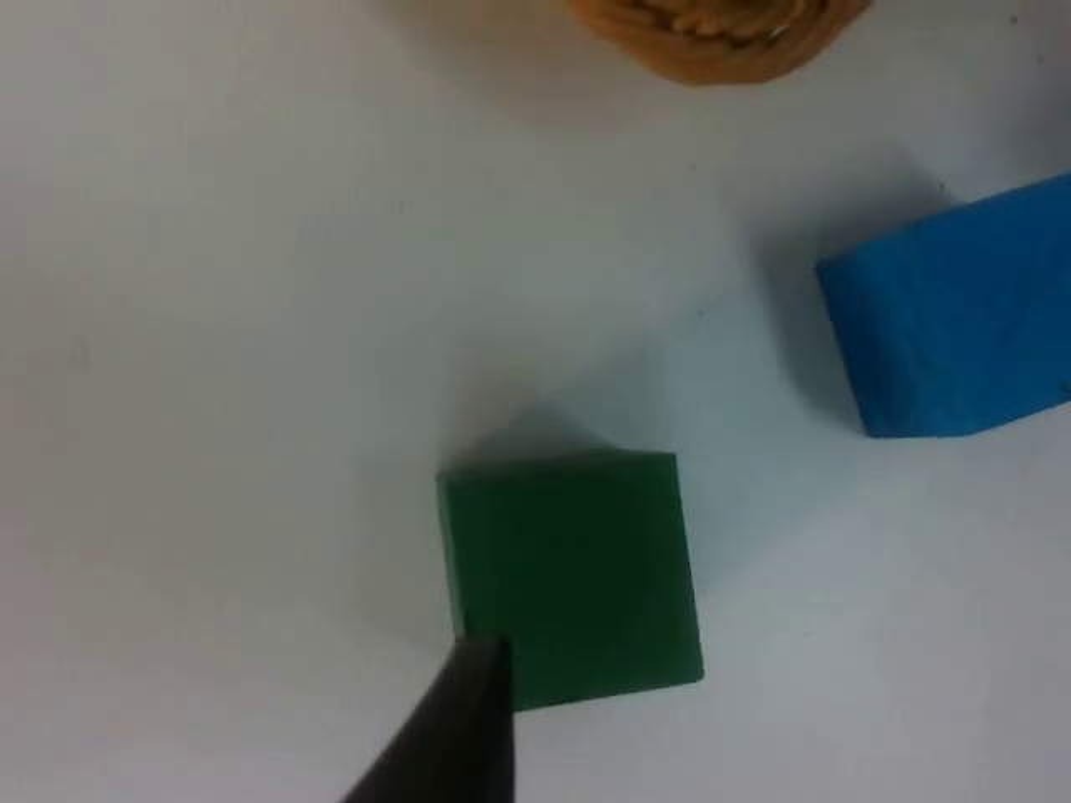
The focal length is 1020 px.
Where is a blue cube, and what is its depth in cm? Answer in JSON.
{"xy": [953, 310], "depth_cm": 23.0}
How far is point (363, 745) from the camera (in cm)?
25.6
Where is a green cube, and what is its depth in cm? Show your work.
Pixel: (569, 569)
Edges: (554, 460), (586, 699)
Span in the image = √((586 - 554)² + (699 - 460)²) = 241 px
True span ≈ 5.0 cm
Depth = focal length × true span / span in the image = 1020 × 5.0 / 241 = 21.2 cm
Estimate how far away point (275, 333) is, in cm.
25.7
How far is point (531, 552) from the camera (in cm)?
21.4
